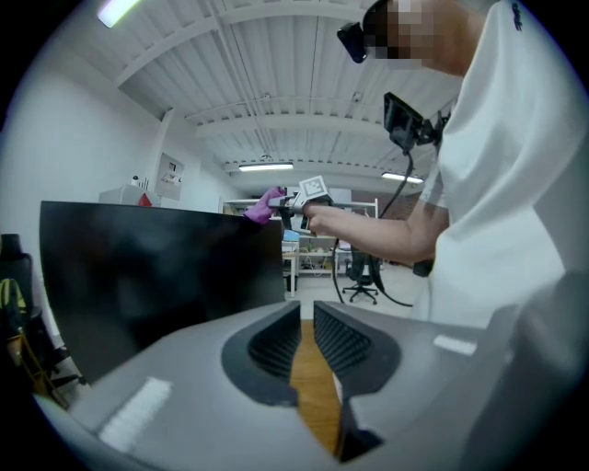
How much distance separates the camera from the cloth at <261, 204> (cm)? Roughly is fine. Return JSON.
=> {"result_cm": 42}
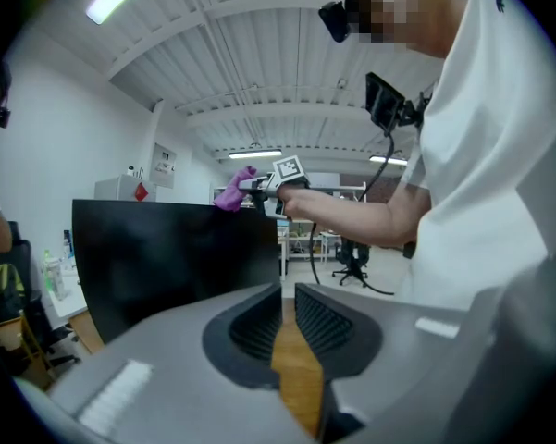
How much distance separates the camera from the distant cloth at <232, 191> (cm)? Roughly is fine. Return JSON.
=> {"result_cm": 38}
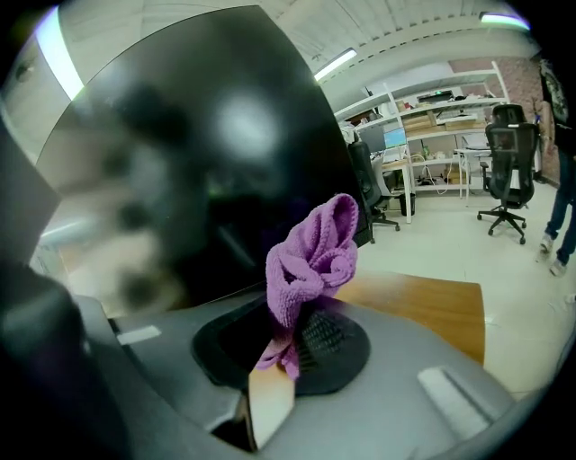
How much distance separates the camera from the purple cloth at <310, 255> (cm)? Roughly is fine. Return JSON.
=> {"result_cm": 10}
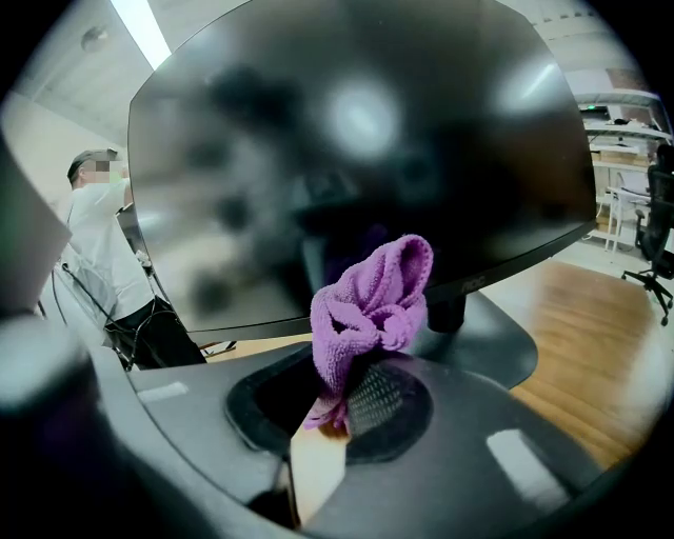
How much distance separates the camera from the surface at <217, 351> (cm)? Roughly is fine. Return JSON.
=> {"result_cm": 128}
